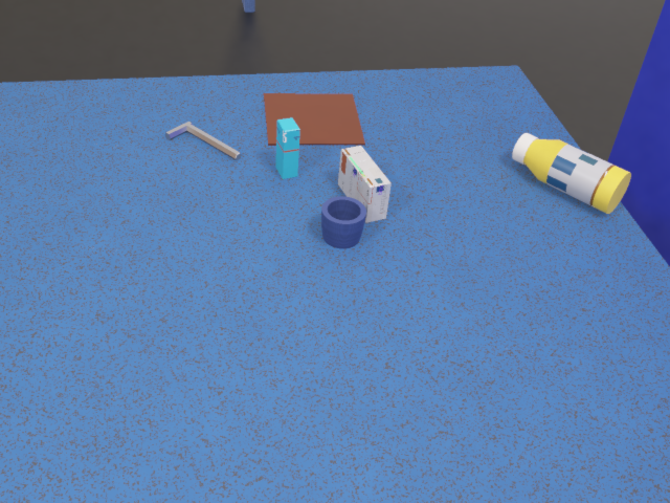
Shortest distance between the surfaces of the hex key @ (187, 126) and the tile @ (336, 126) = 3.6cm
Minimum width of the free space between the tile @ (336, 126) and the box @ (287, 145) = 3.6cm
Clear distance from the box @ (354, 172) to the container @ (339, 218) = 1.1cm
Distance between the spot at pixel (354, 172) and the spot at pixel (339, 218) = 4.7cm
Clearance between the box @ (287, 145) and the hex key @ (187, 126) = 3.7cm
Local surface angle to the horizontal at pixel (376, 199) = 90 degrees
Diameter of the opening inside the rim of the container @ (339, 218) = 3.0cm
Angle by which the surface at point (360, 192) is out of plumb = 0 degrees
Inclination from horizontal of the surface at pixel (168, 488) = 0 degrees
